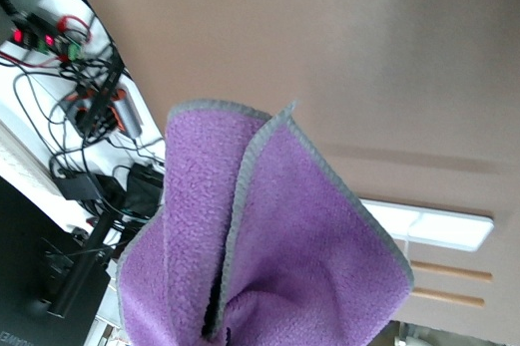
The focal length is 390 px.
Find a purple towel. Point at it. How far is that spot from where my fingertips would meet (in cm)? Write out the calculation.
Where the fingertips would meet: at (207, 345), depth ≈ 16.4 cm
Purple towel: at (258, 222), depth ≈ 15.2 cm
Forward = object depth - fingertip depth = 15.2 - 16.4 = -1.2 cm
Right of the fingertips ≈ 2.1 cm
Down from the fingertips ≈ -5.3 cm
Distance = sqrt(forward^2 + right^2 + down^2) = sqrt((-1.2)^2 + 2.1^2 + (-5.3)^2) = 5.8 cm
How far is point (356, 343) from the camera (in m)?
0.177
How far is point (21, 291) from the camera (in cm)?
86.2
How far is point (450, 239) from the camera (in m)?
0.698
